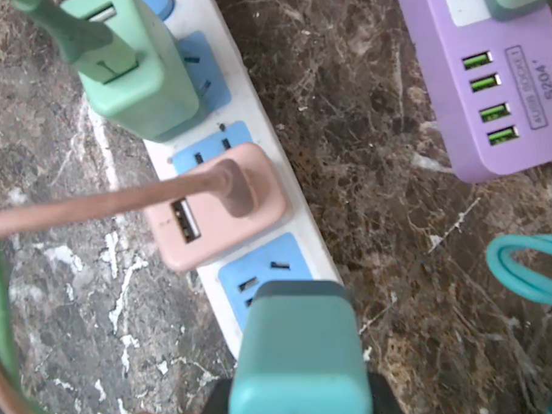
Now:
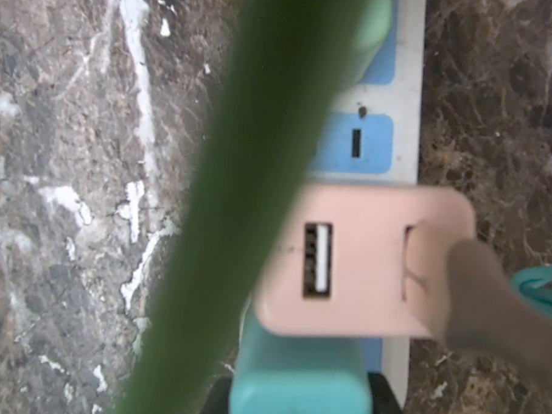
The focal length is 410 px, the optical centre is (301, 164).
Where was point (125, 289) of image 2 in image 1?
[111, 315]
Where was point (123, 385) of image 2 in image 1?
[117, 393]
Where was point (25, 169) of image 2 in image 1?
[33, 239]
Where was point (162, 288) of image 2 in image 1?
[138, 310]
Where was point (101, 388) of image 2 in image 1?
[102, 397]
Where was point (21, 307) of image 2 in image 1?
[38, 343]
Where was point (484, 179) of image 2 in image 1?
[367, 180]
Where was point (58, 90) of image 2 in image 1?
[52, 178]
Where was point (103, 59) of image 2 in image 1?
[80, 151]
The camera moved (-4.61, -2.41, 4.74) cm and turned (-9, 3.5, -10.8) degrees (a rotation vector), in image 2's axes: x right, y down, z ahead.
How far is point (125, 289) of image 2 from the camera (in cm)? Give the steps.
In image 1: (111, 315)
Lens distortion: small, but non-square pixels can throw off triangulation
Estimated depth ≈ 14.5 cm
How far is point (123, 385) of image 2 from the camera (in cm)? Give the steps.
In image 1: (117, 393)
Lens distortion: small, but non-square pixels can throw off triangulation
Estimated depth ≈ 14.6 cm
